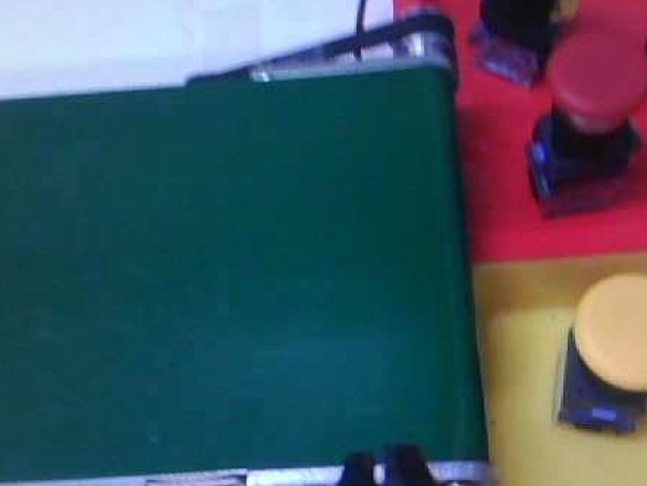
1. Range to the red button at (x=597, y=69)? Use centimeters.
26.2
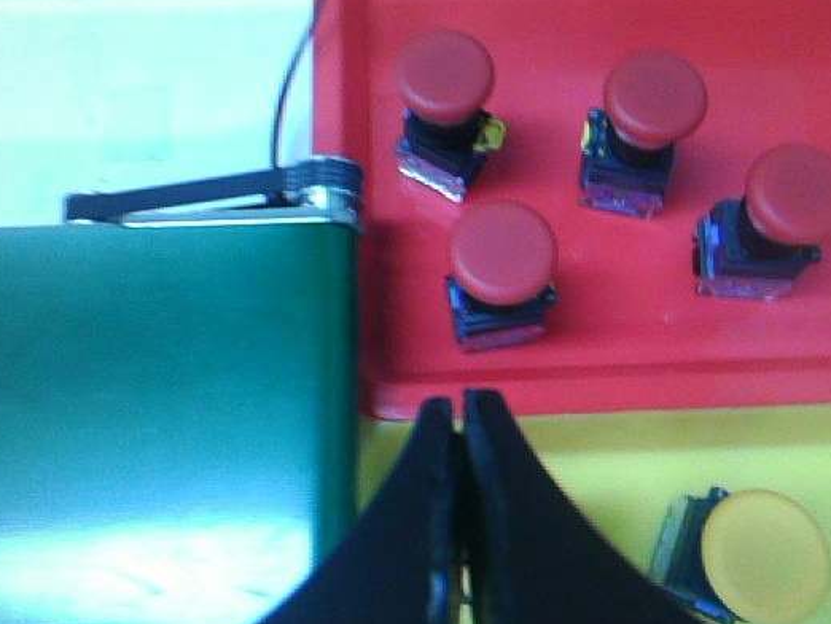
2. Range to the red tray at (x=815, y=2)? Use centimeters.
40.1
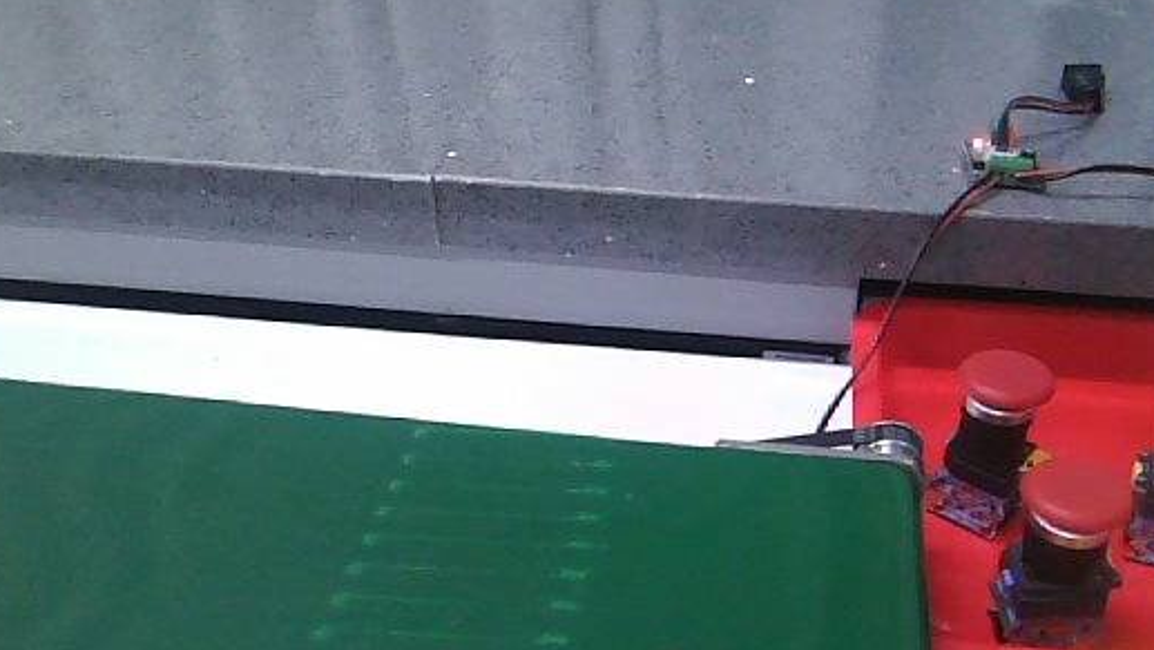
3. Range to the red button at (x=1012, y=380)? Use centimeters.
44.4
